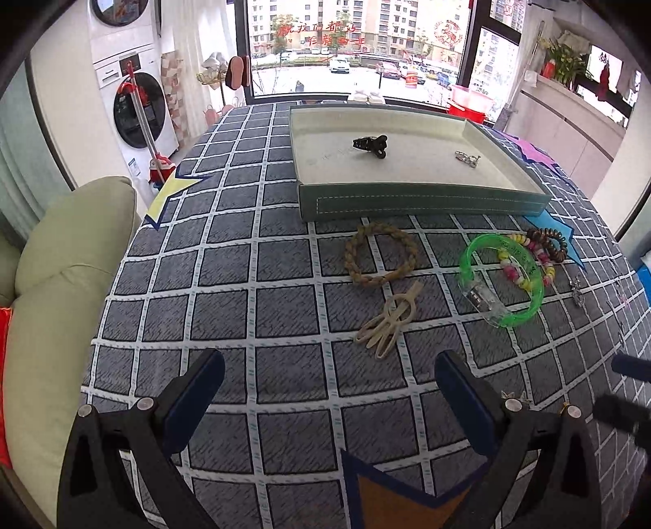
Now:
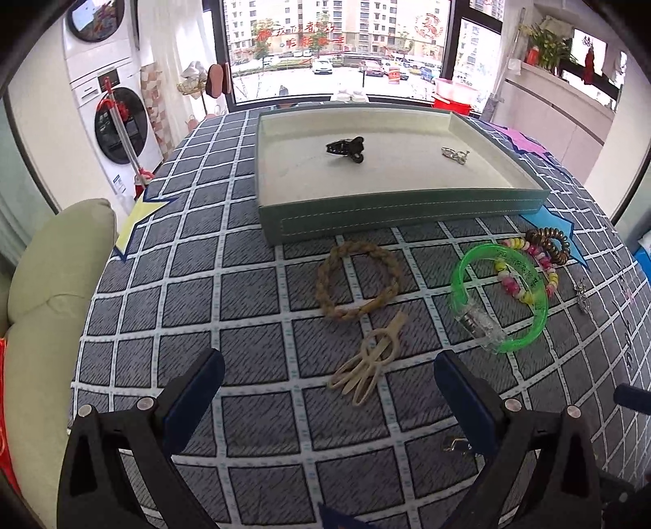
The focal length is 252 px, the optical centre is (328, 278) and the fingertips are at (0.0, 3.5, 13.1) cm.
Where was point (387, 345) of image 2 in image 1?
[406, 308]
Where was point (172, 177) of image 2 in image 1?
[204, 157]
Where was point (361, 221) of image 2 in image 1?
[384, 206]
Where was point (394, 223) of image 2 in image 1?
[411, 211]
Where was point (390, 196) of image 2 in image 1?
[409, 186]
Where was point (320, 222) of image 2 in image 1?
[349, 204]
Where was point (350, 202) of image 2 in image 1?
[376, 189]
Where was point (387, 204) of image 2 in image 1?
[407, 193]
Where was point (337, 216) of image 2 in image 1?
[365, 200]
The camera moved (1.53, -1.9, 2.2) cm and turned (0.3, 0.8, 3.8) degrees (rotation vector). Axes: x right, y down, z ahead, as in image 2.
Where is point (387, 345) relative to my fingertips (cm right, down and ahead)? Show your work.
In image 1: (406, 308)
Lens distortion: small
Corrected for the turn = (406, 308) rotated by (-0.3, -0.8, -3.8) degrees = (404, 304)
Disparity in y = 304 - 345 = -41 px
Pixels from centre = 304 - 278 = 26 px
Depth = (focal length * move down - pixels from centre * move ahead) / disparity = (252 * (-1.9) - 26 * 2.2) / (-41) = (-478.8 - 57.2) / (-41) = -536 / (-41) = 13.1 cm
Right of the camera: about 3.2 cm
Down from the camera: about 3.6 cm
From the fingertips = (right, down, depth) - fingertips = (3.2, 3.6, 13.1) - (0.0, 3.5, 13.1) = (3.2, 0.1, 0.0) cm
Would the fingertips close on that exact spot? maybe
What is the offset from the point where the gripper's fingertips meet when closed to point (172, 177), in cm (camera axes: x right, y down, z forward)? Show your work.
In image 1: (204, 157)
Lens distortion: too large to triangulate
Depth: about 23.7 cm
Right of the camera: about -18.3 cm
Down from the camera: about -11.9 cm
From the fingertips = (right, down, depth) - fingertips = (-18.3, -11.9, 23.7) - (0.0, 3.5, 13.1) = (-18.3, -15.4, 10.6) cm
Would the fingertips close on that exact spot? no
